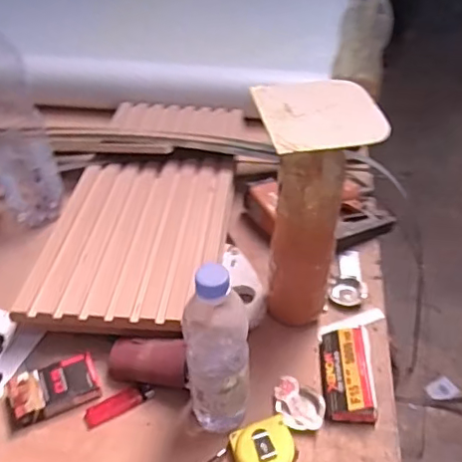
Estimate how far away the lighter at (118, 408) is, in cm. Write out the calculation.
Endpoints: (84, 421), (151, 387)
Physical size ≈ 9.0 cm
Apparent size = √((151 − 84)² + (421 − 387)²) = 75 px
Focal length ≈ 560 px
Distance from the camera = focal length × physical size ÷ apparent size = 560 × 9.0 ÷ 75 = 67.2 cm
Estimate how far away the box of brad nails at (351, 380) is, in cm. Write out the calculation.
Endpoints: (342, 328), (352, 423)
Physical size ≈ 12.1 cm
Apparent size = √((352 − 342)² + (423 − 328)²) = 96 px
Distance from the camera = focal length × physical size ÷ apparent size = 560 × 12.1 ÷ 96 = 70.6 cm
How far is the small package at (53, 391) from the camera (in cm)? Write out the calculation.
Endpoints: (6, 406), (96, 373)
Physical size ≈ 11.5 cm
Apparent size = √((96 − 6)² + (406 − 373)²) = 96 px
Distance from the camera = focal length × physical size ÷ apparent size = 560 × 11.5 ÷ 96 = 67.1 cm
